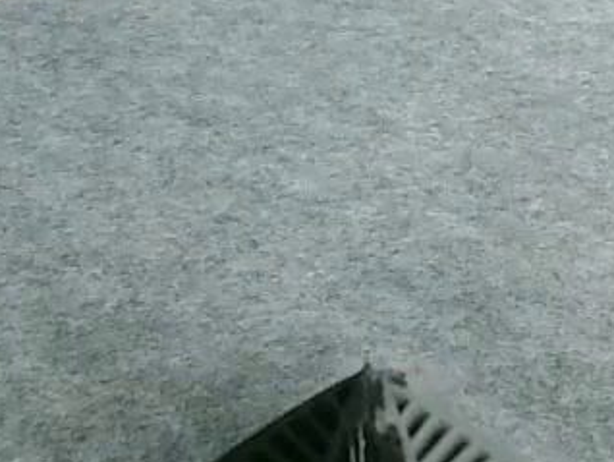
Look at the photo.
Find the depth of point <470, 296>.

27.5 cm

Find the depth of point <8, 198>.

32.5 cm

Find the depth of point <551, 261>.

28.5 cm

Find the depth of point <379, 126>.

35.3 cm

